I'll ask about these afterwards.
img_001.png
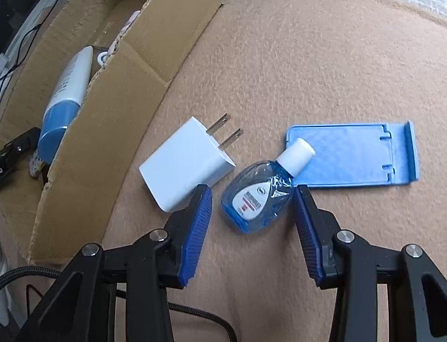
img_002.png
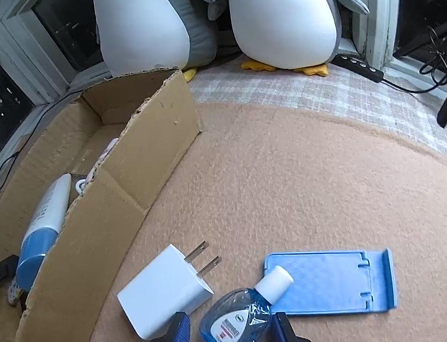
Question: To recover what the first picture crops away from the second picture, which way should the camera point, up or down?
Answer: up

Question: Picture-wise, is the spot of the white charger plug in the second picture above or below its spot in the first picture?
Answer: below

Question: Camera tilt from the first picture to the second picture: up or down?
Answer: up

